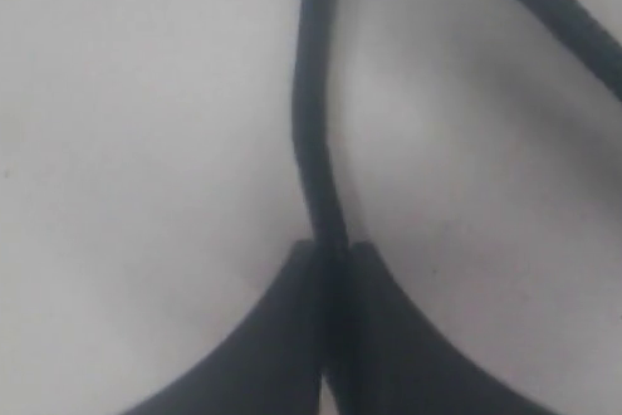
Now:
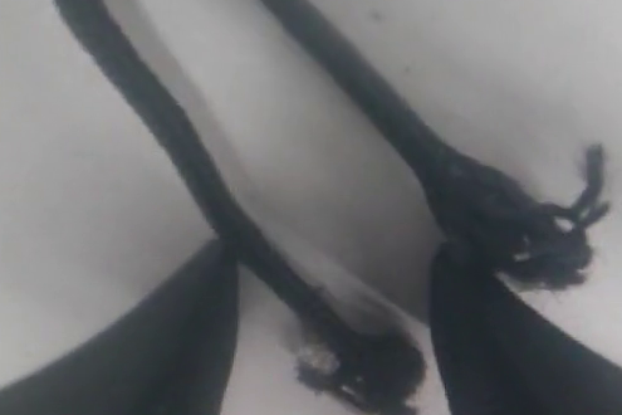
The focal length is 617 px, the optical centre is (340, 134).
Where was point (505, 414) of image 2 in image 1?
on the gripper
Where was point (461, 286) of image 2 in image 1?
on the gripper
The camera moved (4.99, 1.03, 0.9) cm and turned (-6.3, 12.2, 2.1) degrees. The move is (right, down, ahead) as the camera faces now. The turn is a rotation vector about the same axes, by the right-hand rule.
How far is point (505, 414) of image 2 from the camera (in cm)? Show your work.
In image 1: it moves with the camera, so can't triangulate
Depth ≈ 7.7 cm
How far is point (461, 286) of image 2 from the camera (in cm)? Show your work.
In image 1: it moves with the camera, so can't triangulate
Depth ≈ 9.8 cm
